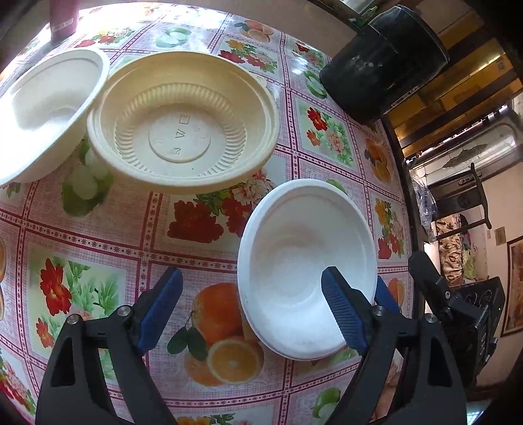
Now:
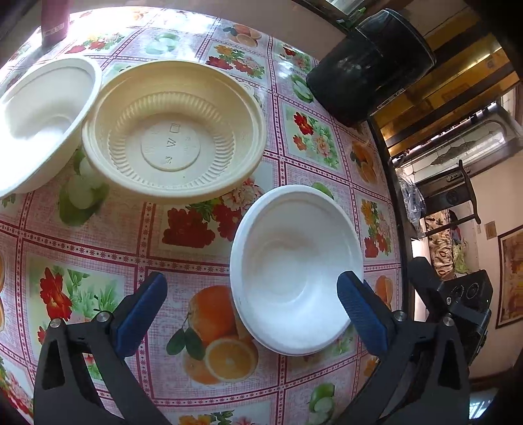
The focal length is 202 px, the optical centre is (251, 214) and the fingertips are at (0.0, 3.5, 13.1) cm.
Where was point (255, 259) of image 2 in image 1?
[264, 257]
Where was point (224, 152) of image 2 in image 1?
[235, 145]
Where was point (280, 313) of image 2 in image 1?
[288, 314]
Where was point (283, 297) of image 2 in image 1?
[292, 298]
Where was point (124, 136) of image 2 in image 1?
[131, 126]
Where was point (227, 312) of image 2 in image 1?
[233, 311]
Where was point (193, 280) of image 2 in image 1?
[199, 277]
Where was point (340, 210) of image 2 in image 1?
[354, 207]
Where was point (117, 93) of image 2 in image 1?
[125, 83]
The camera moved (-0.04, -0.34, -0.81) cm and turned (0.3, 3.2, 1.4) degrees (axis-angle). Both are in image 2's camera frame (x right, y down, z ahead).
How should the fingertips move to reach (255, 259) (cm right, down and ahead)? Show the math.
Same point in image 1: (264, 257)
Lens distortion: small
Without the rotation = (264, 257) rotated by (-0.3, -3.2, -1.4) degrees = (254, 258)
Shift in x = 254 - 255 = -1 px, too small to triangulate
Depth by eye ~ 16.0 cm
Right of the camera = (x - centre x) * depth / focal length = (255 - 251) * 16.0 / 202 = 0.3 cm
Down from the camera = (y - centre y) * depth / focal length = (259 - 214) * 16.0 / 202 = 3.6 cm
From the fingertips = (right, down, depth) - fingertips = (0.3, 3.6, 16.0) - (0.0, 3.5, 13.1) = (0.3, 0.1, 2.9) cm
Between the fingers? no
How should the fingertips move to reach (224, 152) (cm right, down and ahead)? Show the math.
Same point in image 1: (235, 145)
Lens distortion: small
Without the rotation = (235, 145) rotated by (-0.3, -3.2, -1.4) degrees = (222, 146)
Shift in y = 146 - 152 = -6 px, too small to triangulate
Depth by eye ~ 17.6 cm
Right of the camera ~ -2.5 cm
Down from the camera ~ -5.6 cm
From the fingertips = (right, down, depth) - fingertips = (-2.5, -5.6, 17.6) - (0.0, 3.5, 13.1) = (-2.5, -9.1, 4.5) cm
Between the fingers? no
